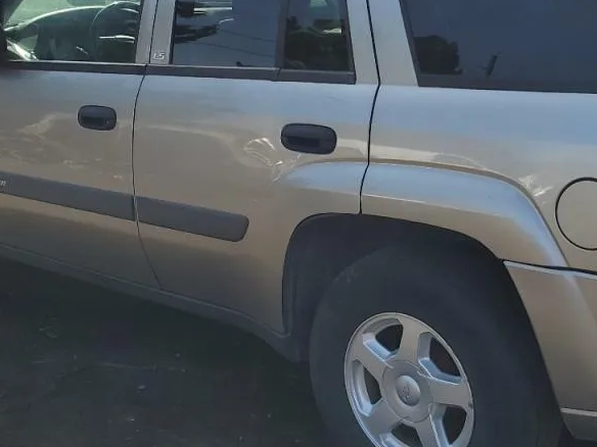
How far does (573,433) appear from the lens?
2831 millimetres

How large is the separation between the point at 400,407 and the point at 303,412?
89cm

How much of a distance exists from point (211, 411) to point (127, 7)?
1.55 metres

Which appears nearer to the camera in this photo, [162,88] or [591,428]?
[591,428]

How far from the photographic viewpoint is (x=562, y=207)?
2648mm

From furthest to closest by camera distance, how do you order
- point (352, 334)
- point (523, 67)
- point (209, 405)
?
1. point (209, 405)
2. point (352, 334)
3. point (523, 67)

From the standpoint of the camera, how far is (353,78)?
3.16 metres

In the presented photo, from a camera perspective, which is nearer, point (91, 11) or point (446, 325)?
point (446, 325)

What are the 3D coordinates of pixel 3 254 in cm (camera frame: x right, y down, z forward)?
(-125, 13, 476)

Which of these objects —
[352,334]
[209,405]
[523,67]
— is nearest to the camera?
[523,67]

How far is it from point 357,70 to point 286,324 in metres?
0.90

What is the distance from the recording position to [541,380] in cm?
290

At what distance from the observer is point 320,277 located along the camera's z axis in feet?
11.2

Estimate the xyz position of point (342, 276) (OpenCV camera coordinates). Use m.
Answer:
(0.14, 0.16, 3.24)

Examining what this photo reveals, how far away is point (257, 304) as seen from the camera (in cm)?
364

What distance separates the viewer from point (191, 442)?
12.6 ft

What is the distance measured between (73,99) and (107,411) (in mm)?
1174

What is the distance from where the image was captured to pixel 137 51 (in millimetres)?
3886

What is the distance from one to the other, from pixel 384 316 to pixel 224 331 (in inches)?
73.0

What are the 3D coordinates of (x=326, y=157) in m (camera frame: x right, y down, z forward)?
(0.08, -0.20, 3.19)

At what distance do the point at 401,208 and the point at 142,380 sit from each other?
1807 mm

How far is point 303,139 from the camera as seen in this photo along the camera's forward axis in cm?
326

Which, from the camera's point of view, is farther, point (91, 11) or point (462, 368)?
point (91, 11)
